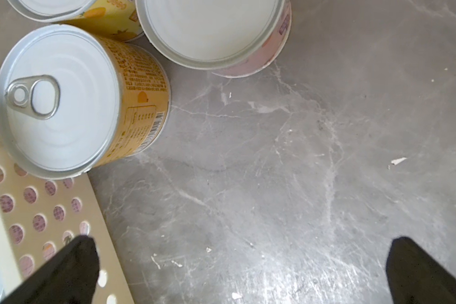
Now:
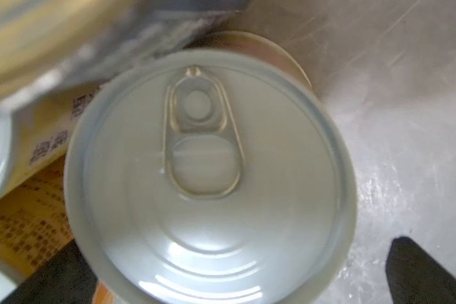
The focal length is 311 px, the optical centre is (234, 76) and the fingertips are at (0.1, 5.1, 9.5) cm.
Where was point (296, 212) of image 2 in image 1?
out of view
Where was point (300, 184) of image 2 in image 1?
out of view
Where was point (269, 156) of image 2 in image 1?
out of view
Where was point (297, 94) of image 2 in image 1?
out of view
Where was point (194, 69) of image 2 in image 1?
out of view
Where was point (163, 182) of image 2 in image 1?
out of view
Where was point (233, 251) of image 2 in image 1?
[220, 16]
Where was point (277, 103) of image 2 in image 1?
out of view
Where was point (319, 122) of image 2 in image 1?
out of view
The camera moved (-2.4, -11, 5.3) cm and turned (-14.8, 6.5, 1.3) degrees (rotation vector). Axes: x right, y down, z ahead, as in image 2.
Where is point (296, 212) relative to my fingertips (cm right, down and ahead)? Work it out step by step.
Same point in image 1: out of view, so can't triangulate
Depth by eye ~ 8.4 cm
Right of the camera ~ 1.7 cm
Down from the camera ~ 3.4 cm
Offset = (right, down, depth) - fingertips = (1.7, 3.4, 8.4) - (0.1, 5.1, 9.5) = (1.6, -1.7, -1.1) cm
Would the fingertips close on that exact spot? no
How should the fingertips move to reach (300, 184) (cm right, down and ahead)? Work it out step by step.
Same point in image 1: out of view, so can't triangulate
Depth by eye ~ 8.3 cm
Right of the camera ~ 1.7 cm
Down from the camera ~ 2.7 cm
Offset = (right, down, depth) - fingertips = (1.7, 2.7, 8.3) - (0.1, 5.1, 9.5) = (1.6, -2.4, -1.2) cm
Would the fingertips close on that exact spot? no
